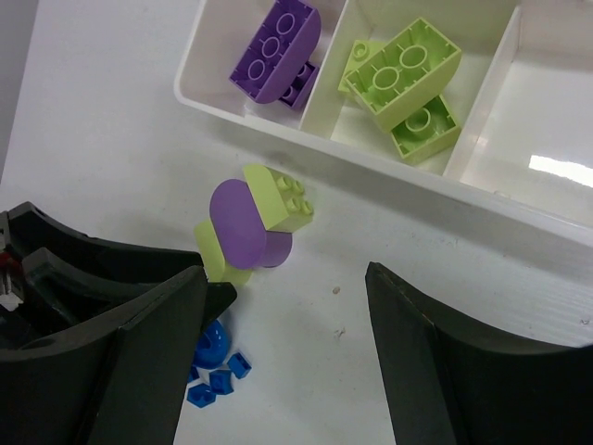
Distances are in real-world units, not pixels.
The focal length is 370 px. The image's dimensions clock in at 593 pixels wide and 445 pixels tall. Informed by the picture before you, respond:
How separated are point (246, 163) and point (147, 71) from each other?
0.162 metres

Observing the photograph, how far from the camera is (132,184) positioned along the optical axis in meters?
0.353

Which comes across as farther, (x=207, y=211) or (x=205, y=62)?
(x=207, y=211)

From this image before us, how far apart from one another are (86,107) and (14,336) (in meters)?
0.322

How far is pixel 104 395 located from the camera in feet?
0.238

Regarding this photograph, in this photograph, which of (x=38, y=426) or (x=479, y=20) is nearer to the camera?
(x=38, y=426)

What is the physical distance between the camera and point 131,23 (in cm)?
37.2

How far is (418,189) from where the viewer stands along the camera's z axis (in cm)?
21.5

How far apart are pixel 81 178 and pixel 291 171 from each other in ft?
0.894

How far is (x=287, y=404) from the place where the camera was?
249 mm

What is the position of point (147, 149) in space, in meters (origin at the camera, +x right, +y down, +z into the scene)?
(-0.142, -0.071, 0.344)

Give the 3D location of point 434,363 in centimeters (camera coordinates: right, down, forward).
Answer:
(2.8, 2.9, 7.6)

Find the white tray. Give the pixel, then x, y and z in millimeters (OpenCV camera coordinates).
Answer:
[371,162], at (33, -28, 165)

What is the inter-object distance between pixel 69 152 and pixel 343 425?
0.406 metres

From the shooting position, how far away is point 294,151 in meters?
0.260

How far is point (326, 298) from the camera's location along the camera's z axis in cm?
24.0

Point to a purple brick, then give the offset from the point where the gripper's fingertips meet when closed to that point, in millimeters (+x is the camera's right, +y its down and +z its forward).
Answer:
(276, 44), offset (-8, -131, 78)

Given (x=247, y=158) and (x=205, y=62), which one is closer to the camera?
(x=205, y=62)

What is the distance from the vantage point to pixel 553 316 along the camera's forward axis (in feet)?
0.582
